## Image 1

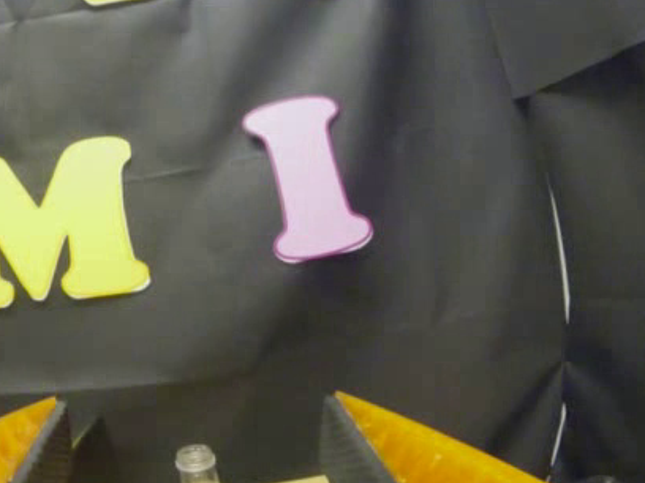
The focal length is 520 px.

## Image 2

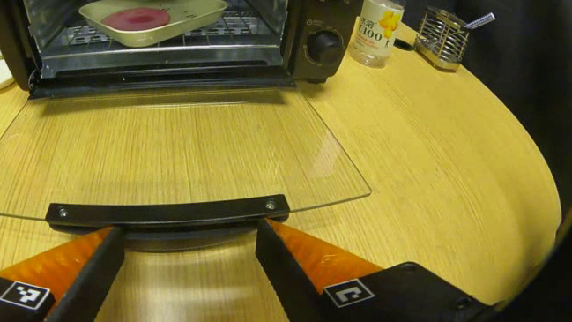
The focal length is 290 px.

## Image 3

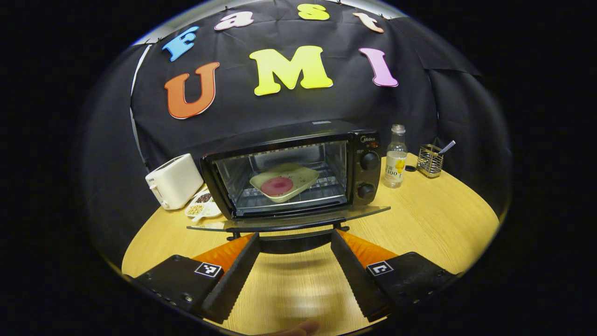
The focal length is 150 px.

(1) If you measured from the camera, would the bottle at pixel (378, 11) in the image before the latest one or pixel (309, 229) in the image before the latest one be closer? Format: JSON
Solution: {"result": "pixel (309, 229) in the image before the latest one"}
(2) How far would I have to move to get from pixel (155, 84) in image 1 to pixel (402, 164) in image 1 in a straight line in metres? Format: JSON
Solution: {"result_m": 0.466}
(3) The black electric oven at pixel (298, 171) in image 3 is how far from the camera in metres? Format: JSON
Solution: {"result_m": 0.382}
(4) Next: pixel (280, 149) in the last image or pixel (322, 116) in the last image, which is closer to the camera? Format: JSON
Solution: {"result": "pixel (280, 149) in the last image"}
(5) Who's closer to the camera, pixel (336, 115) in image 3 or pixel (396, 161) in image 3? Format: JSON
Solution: {"result": "pixel (396, 161) in image 3"}
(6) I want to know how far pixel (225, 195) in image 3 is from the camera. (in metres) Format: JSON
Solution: {"result_m": 0.273}
